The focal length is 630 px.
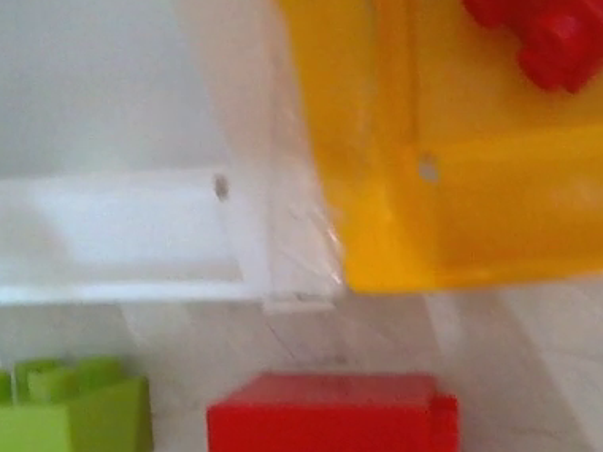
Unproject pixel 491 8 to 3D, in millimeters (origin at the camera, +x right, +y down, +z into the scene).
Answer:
(35, -39, 116)

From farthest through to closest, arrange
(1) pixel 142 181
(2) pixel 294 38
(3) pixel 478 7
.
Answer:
(3) pixel 478 7
(1) pixel 142 181
(2) pixel 294 38

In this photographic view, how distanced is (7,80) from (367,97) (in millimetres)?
113

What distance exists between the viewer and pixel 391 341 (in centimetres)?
13.1

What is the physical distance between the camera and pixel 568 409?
121 mm

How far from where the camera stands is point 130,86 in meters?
0.146

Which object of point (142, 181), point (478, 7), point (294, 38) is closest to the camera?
point (294, 38)

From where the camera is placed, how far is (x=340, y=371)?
0.133 meters

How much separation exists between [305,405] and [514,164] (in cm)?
5.2

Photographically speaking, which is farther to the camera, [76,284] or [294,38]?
[76,284]

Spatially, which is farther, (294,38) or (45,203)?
(45,203)

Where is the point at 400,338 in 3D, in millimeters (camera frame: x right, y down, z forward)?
(21, 24, 130)

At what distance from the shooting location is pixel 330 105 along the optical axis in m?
0.073

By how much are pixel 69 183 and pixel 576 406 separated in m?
0.103

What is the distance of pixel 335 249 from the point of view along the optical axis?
9.1 cm

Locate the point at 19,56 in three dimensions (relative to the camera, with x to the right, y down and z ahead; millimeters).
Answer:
(-66, -39, 152)

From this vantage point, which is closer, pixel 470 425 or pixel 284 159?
pixel 284 159

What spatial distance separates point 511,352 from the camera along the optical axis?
0.408 ft

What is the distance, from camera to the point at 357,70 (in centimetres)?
7.0

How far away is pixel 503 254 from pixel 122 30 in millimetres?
101

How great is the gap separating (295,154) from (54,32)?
0.319ft

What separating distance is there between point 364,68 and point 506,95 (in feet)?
0.206

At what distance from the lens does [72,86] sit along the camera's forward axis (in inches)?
5.86
